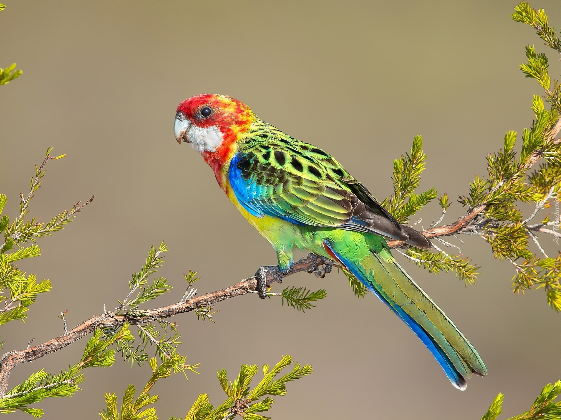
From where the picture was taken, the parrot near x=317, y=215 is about 43.3 centimeters away.
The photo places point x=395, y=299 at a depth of 40.1 centimeters.
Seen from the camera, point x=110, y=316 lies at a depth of 35.2 centimeters.
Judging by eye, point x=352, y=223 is 41.9 centimeters from the camera.
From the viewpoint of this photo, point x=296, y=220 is 44.4 centimeters away.
